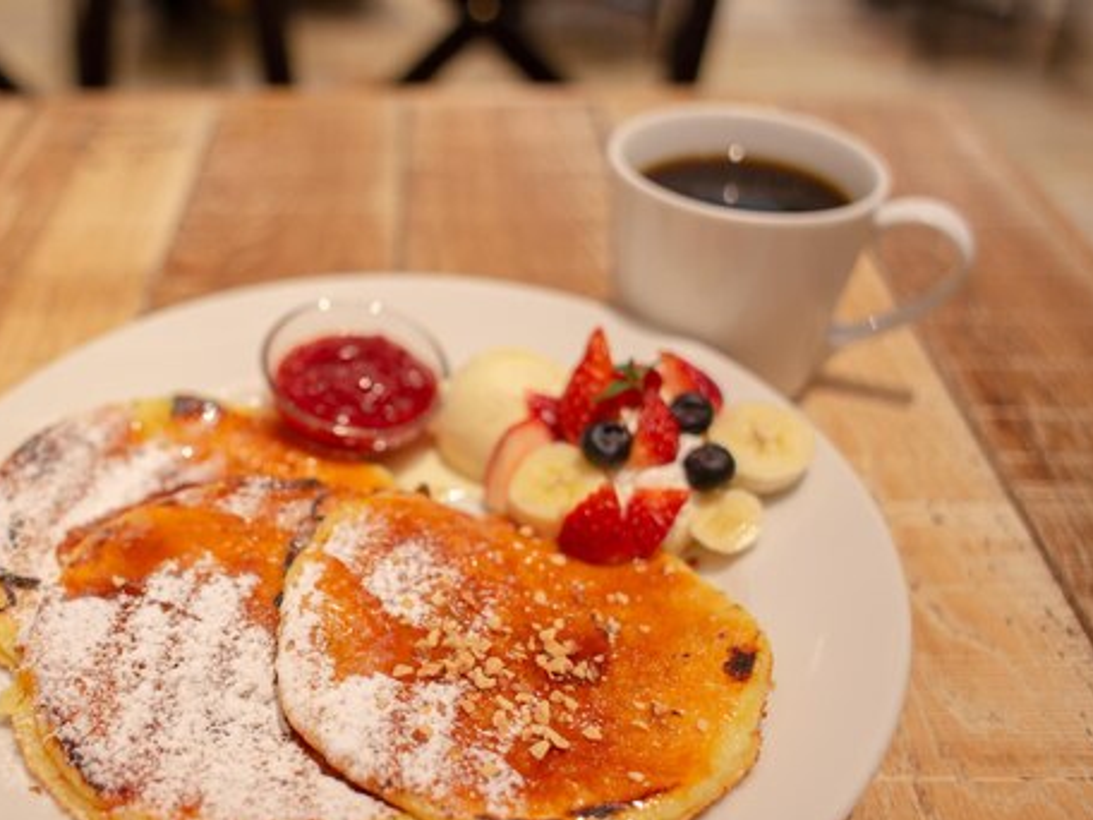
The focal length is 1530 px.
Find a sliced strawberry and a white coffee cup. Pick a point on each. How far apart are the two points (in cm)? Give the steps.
Sliced strawberry: pixel (619, 523), depth ≈ 42.8 cm
White coffee cup: pixel (761, 250), depth ≈ 47.9 cm
Gap in the image plane ≈ 9.9 cm
Depth gap = 47.9 - 42.8 = 5.1 cm
Total distance = √(gap in the image plane² + depth gap²) = √(9.9² + 5.1²) = 11.1 cm
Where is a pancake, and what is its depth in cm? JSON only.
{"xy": [516, 677], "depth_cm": 38.5}
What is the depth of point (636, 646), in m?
0.399
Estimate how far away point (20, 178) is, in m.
0.629
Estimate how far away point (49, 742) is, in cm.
37.1
